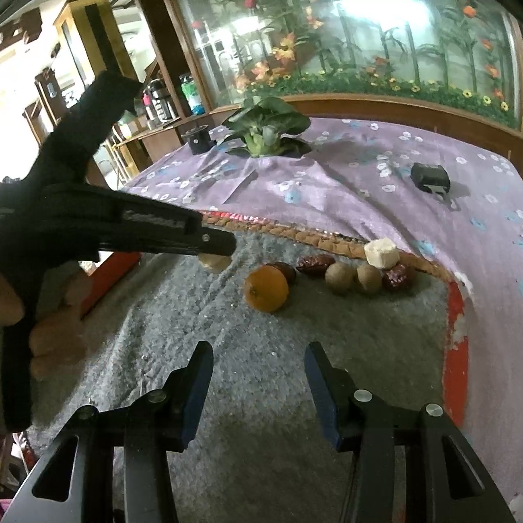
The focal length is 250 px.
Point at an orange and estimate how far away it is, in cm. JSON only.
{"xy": [264, 285], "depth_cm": 17.5}
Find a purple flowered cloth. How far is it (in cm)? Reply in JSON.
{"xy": [378, 191], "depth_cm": 26.9}
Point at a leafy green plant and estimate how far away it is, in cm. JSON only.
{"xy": [262, 122], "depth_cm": 34.5}
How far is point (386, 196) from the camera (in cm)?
25.9
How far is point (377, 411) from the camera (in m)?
0.066
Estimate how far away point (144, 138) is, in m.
1.489
